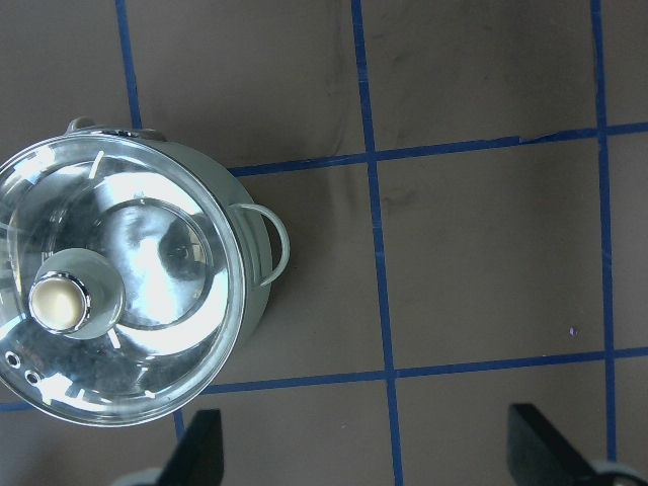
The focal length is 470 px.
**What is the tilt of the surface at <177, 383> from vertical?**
42°

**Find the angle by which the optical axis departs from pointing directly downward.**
8°

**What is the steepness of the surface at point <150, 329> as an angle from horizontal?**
18°

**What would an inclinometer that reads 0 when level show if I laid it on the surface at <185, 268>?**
3°

